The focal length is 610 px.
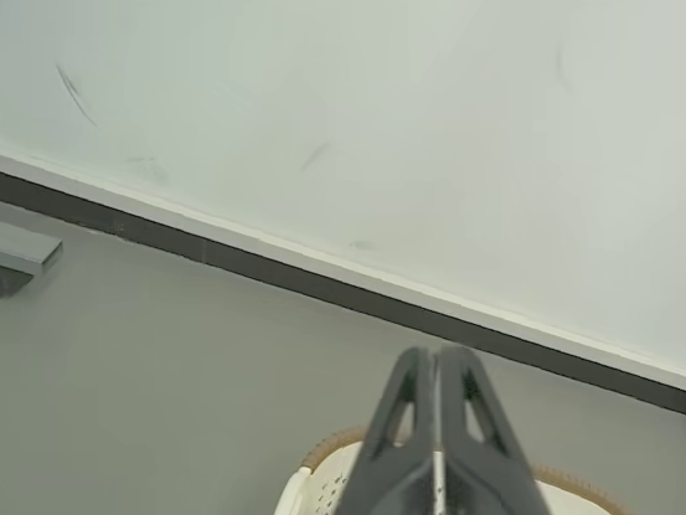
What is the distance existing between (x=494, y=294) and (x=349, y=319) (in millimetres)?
190

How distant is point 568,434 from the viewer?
0.716 metres

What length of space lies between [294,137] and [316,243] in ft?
0.456

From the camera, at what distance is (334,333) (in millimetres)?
764

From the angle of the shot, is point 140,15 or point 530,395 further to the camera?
point 530,395

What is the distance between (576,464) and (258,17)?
0.601 metres

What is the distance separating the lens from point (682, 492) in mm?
682

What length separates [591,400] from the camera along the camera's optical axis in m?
0.773

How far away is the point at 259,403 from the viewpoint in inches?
25.67

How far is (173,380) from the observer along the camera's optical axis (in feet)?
2.140

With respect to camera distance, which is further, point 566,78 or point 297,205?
point 297,205

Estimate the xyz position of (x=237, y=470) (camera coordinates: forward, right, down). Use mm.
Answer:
(583, -100, 205)

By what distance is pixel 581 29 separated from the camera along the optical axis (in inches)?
22.15

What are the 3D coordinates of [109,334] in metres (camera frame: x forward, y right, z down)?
(0.683, -0.249, 0.084)

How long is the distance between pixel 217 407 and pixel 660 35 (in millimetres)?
567

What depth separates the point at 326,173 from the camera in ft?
2.310

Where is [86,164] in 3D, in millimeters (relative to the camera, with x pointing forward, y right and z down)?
(764, -298, -108)

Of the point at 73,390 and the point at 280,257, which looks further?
the point at 280,257

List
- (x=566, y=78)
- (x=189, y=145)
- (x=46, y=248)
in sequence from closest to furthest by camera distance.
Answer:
1. (x=566, y=78)
2. (x=46, y=248)
3. (x=189, y=145)

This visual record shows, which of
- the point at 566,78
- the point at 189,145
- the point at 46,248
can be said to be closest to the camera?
the point at 566,78

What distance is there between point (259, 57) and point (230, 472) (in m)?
0.413

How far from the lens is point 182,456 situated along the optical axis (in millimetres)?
583

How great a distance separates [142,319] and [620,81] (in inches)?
22.38
